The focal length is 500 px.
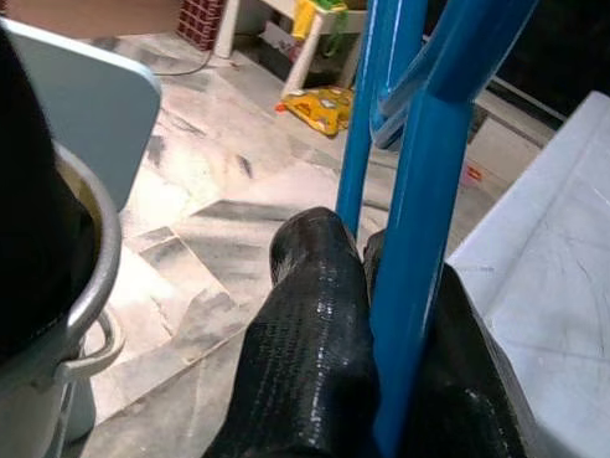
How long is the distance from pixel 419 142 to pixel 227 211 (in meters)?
1.297

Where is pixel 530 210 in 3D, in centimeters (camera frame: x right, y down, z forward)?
(16.2, -1.3, 35.8)

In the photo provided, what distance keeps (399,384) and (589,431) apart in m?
0.188

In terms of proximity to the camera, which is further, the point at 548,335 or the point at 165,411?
the point at 165,411

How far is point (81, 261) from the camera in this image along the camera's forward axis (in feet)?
1.111

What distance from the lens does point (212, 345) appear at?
102.2 centimetres

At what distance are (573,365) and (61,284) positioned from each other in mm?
286

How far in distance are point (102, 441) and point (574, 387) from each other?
80.1 cm

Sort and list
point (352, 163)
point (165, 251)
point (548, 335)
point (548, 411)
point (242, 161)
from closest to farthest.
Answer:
point (352, 163)
point (548, 411)
point (548, 335)
point (165, 251)
point (242, 161)

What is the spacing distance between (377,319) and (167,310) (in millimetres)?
1041

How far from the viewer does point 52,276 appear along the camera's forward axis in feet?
0.946

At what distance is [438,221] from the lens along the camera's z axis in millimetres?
61

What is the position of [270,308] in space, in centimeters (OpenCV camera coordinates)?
(-0.5, 1.1, 6.7)

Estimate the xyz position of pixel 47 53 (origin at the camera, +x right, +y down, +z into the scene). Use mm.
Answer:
(-243, -165, 471)

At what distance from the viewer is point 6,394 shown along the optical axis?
0.263 metres

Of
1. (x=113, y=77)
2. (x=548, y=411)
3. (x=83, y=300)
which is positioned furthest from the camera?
(x=113, y=77)

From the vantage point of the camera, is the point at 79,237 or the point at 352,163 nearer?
the point at 352,163

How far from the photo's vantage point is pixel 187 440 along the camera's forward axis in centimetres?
86.2

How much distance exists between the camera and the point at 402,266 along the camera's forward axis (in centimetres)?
6.1

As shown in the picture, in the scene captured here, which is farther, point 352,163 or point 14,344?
point 14,344

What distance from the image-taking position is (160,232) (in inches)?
47.01

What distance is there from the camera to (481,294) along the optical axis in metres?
0.251

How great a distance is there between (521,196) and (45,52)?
1.450ft
